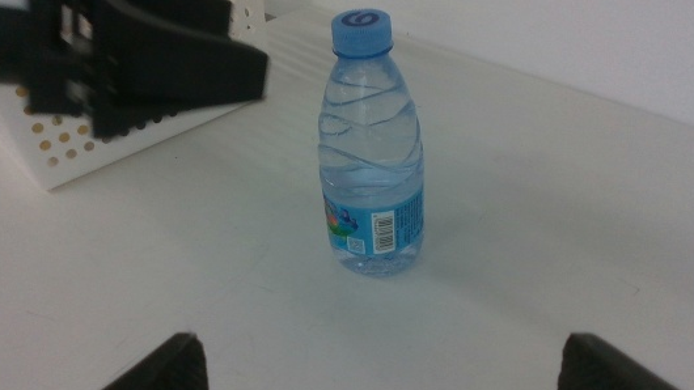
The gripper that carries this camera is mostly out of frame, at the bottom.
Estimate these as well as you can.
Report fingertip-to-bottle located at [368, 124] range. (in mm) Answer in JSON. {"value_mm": 211}
